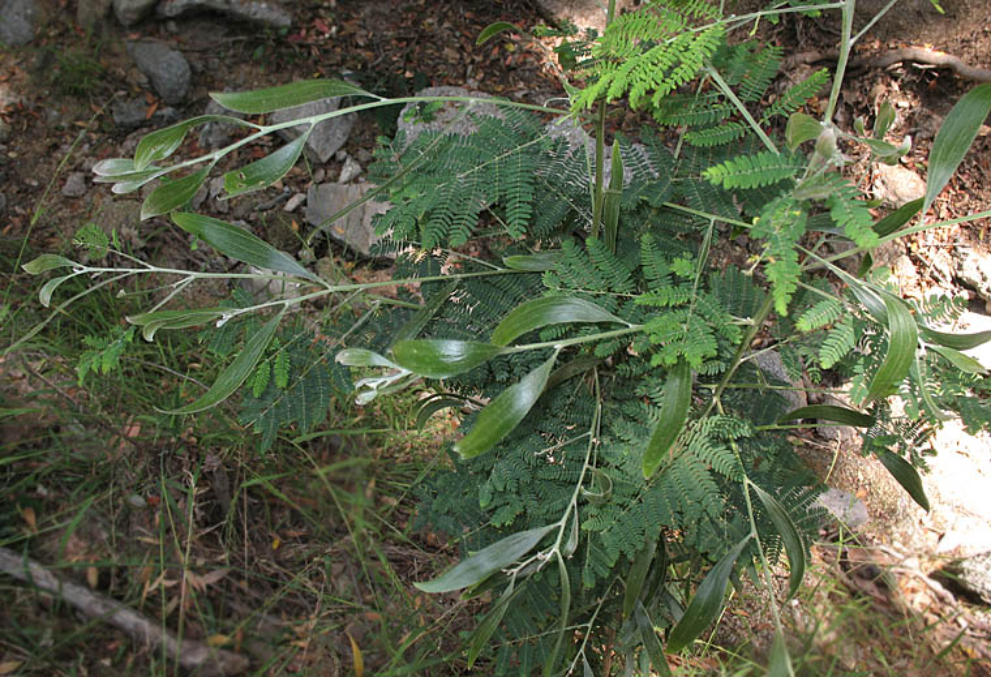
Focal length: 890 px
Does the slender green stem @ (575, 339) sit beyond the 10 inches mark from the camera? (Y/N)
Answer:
Y
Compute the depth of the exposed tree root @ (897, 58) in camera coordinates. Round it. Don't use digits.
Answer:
thirty-one inches
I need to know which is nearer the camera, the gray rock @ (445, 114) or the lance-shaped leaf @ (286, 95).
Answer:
the lance-shaped leaf
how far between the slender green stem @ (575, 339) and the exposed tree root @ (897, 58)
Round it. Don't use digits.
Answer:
twenty inches
